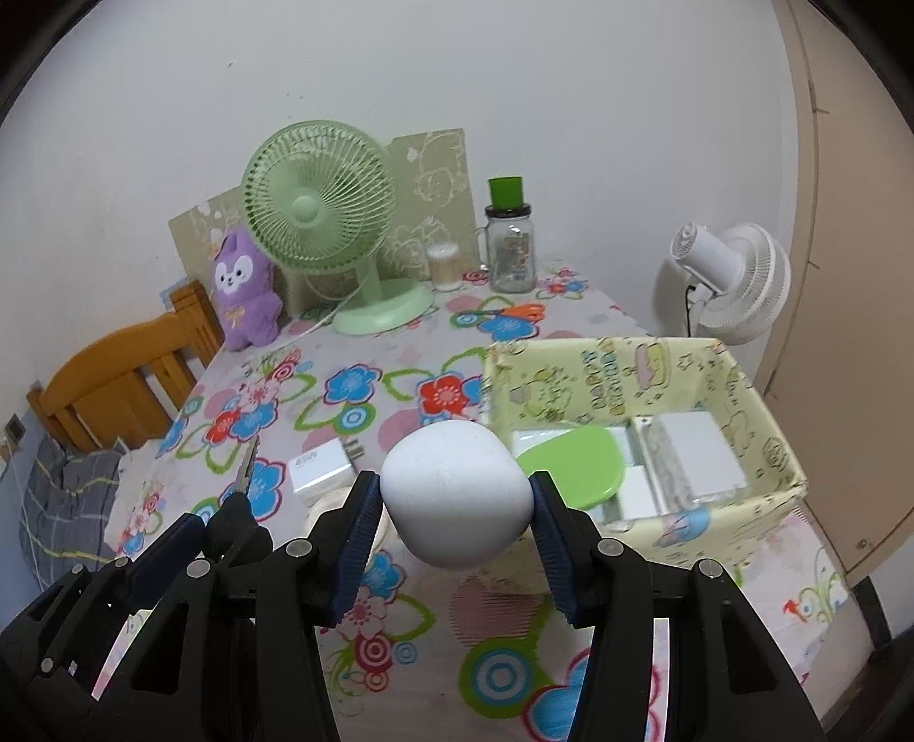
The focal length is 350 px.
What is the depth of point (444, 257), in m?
0.56
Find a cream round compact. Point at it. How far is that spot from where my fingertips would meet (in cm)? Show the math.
Where the fingertips would meet: pixel (457, 488), depth ≈ 12.9 cm
Cream round compact: pixel (458, 498), depth ≈ 10.5 cm
Forward = object depth − fingertip depth = 10.5 − 12.9 = -2.4 cm
Right of the fingertips ≈ 0.0 cm
Down from the fingertips ≈ -0.3 cm
Straight-line distance = √(forward² + right² + down²) = √((-2.4)² + 0.0² + (-0.3)²) = 2.4 cm
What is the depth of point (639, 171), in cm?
56.7
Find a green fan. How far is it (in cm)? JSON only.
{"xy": [319, 186], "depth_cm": 33.8}
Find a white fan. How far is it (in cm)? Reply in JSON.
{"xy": [741, 269], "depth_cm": 51.3}
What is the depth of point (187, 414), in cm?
43.1
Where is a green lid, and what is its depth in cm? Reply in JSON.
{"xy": [506, 192], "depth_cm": 45.5}
